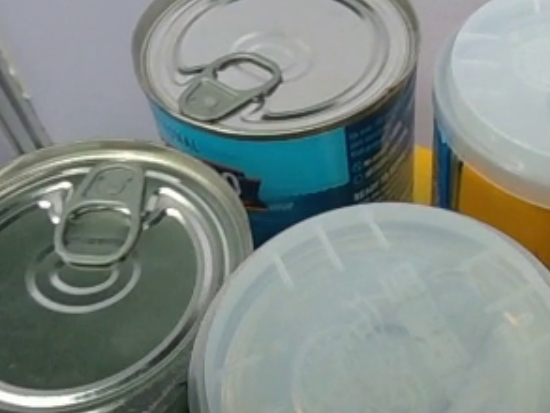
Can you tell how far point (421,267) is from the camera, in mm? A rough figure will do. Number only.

122

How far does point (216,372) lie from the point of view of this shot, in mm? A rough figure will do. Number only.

117

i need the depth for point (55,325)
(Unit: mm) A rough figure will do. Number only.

178

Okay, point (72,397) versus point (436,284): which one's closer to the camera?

point (436,284)

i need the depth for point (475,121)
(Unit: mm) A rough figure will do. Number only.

152

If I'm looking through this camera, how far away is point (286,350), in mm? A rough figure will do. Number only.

117

